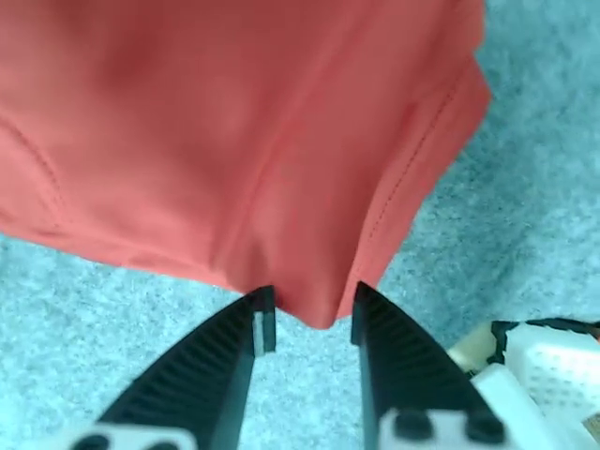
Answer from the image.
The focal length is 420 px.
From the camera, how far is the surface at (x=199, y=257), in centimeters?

Approximately 14.9 centimeters

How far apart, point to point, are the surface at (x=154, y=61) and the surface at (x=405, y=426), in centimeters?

Approximately 11.4 centimeters

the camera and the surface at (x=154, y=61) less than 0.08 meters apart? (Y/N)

N

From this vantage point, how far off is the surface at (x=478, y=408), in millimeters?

Approximately 81 millimeters

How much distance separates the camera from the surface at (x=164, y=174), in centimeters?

Approximately 13.6 centimeters

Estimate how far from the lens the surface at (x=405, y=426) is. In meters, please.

Approximately 0.075 meters

